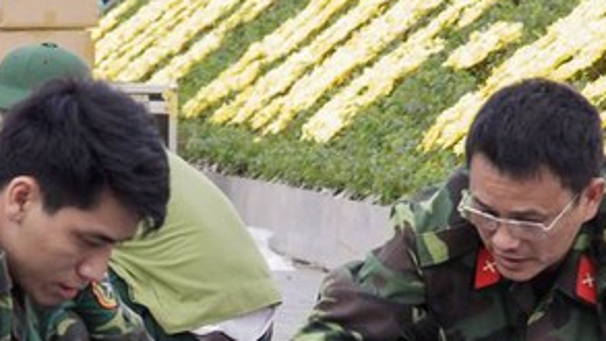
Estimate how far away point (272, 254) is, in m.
14.37
